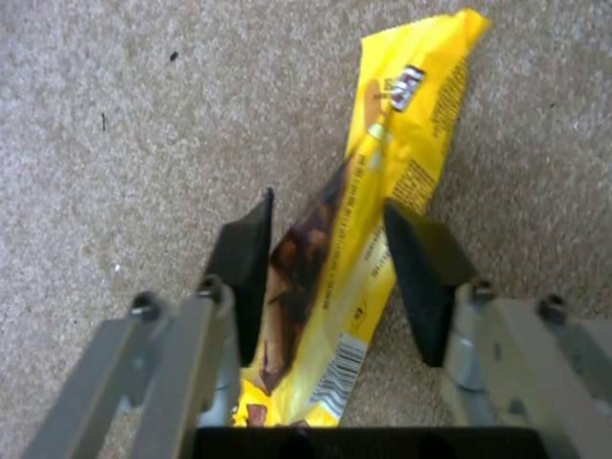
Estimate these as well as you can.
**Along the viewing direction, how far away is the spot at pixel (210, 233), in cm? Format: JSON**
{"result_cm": 17.3}

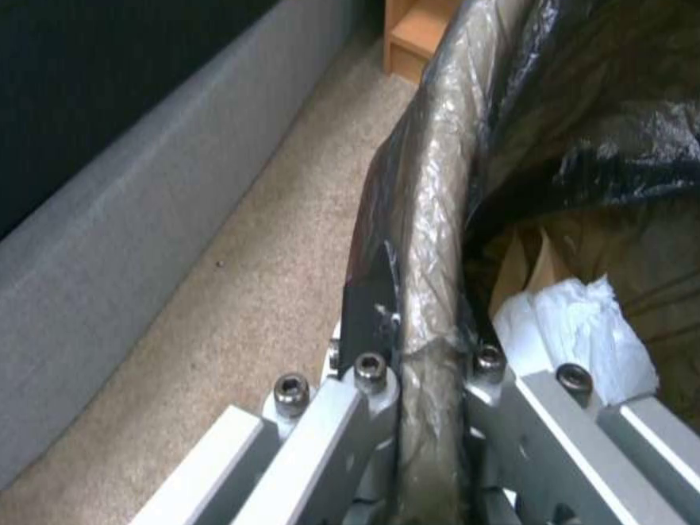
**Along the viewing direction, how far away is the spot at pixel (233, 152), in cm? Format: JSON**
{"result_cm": 55.3}

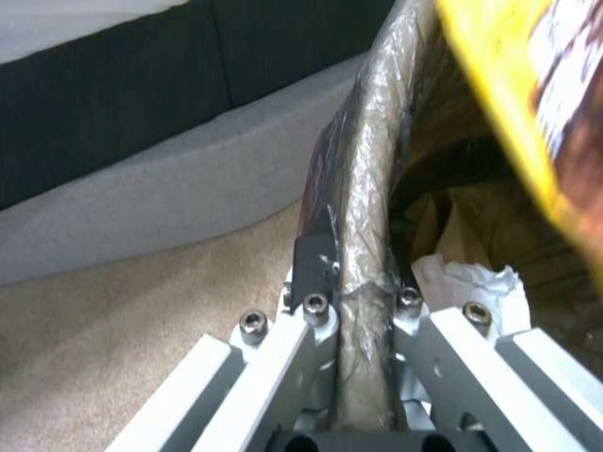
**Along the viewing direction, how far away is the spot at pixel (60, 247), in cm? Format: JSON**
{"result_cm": 47.7}

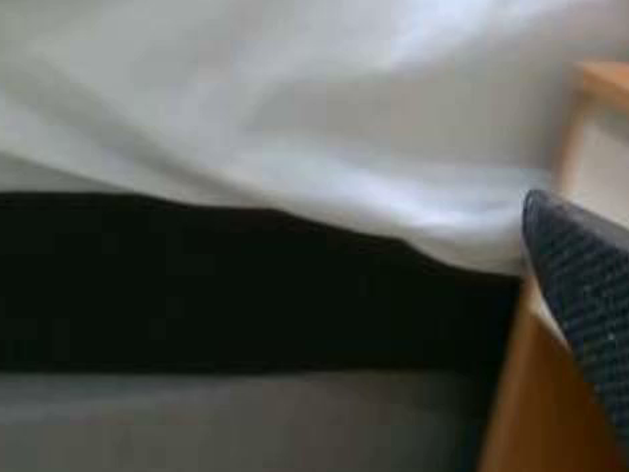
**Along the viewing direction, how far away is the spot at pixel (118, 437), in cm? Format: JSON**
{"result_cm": 55.4}

